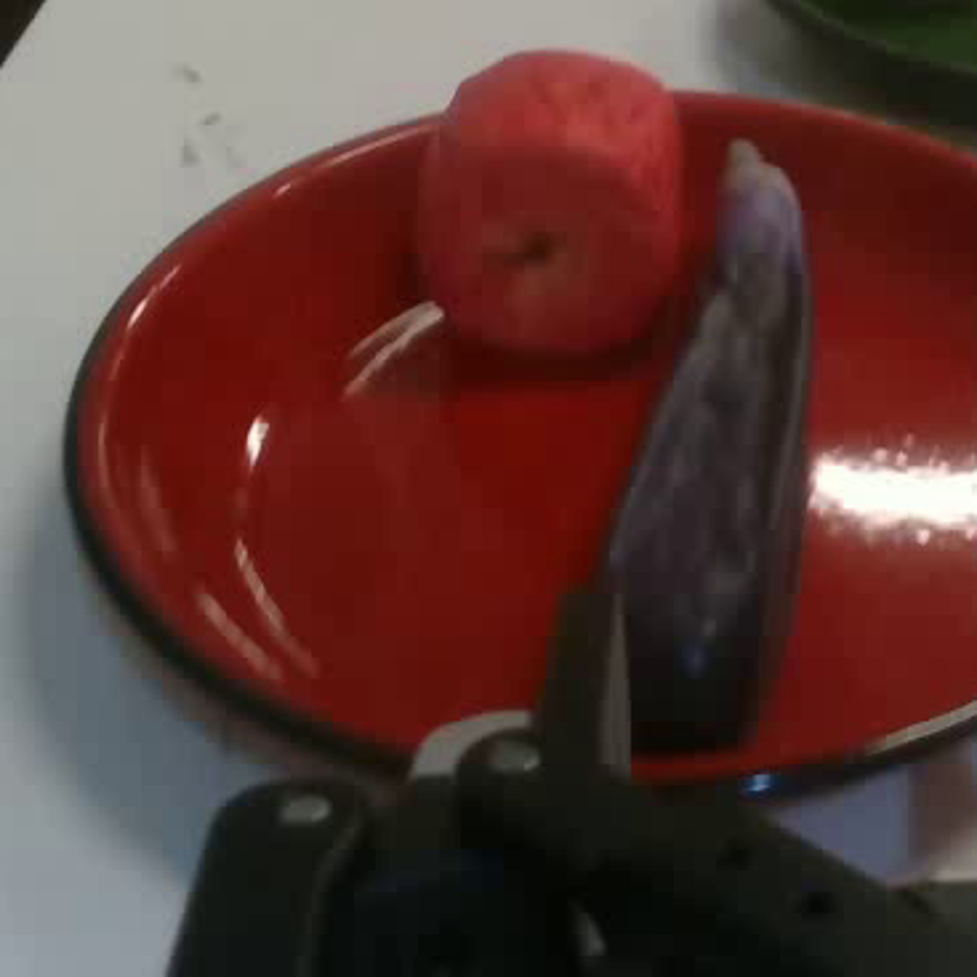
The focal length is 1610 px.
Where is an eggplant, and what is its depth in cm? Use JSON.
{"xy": [706, 539], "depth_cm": 30.1}
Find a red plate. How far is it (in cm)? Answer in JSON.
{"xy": [350, 563], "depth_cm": 34.2}
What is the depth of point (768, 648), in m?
0.30
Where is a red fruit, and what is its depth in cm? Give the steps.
Pixel: (552, 158)
Edges: (549, 51), (549, 352)
Apparent size = 352 - 51 = 301 px
True size ≈ 7.5 cm
Depth = focal length · true size / apparent size = 1610 · 7.5 / 301 = 40.1 cm
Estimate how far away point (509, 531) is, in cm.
35.4
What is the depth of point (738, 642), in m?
0.29
